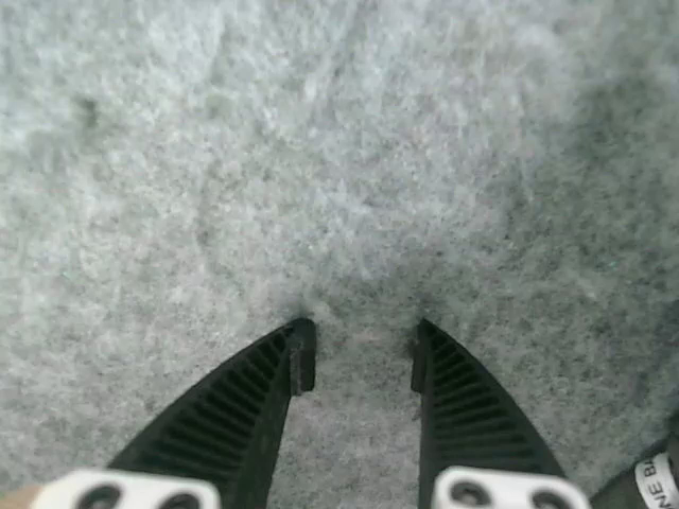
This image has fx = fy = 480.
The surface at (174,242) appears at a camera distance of 10 cm.
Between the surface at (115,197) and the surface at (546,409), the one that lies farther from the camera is the surface at (546,409).
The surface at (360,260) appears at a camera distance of 11 cm.
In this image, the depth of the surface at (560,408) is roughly 12 cm.
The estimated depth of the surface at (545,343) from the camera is 12 cm.
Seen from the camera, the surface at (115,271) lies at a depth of 11 cm.
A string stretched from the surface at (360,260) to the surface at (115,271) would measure 5 cm.
